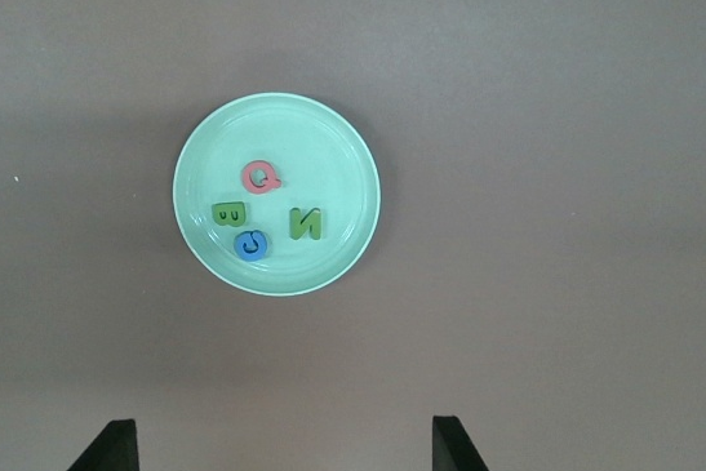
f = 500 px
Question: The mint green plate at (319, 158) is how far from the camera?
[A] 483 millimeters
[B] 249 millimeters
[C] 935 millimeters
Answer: A

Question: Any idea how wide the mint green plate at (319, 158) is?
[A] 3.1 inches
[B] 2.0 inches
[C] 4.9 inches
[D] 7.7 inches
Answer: D

